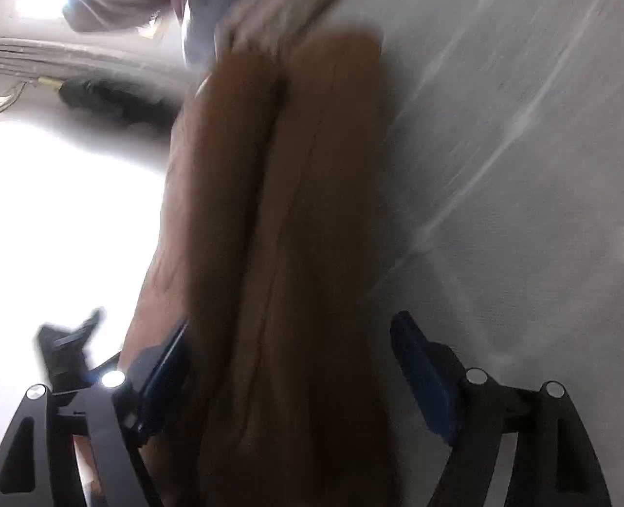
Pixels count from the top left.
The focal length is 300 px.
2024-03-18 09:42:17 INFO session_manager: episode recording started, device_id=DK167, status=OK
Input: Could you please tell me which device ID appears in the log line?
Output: The device ID in the log line is DK167.
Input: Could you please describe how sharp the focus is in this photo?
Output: Rather blurry and soft
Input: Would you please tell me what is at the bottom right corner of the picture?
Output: It is a dark gripper finger with a dark blue pad at its tip.
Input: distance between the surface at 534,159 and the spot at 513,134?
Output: That's roughly 0.7 in.
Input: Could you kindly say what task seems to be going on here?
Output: Handling brown fabric
